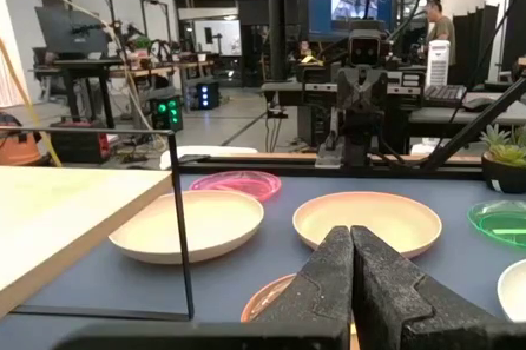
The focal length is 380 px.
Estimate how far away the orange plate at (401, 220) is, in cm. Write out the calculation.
Real size ≈ 19.7 cm
Edges: (294, 215), (441, 229)
Apparent size = √((441 - 294)² + (229 - 215)²) = 148 px
Distance = focal length · real size / apparent size = 380 · 19.7 / 148 = 50.6 cm
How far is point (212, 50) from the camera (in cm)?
536.7
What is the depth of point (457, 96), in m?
1.199
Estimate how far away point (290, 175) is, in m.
0.774
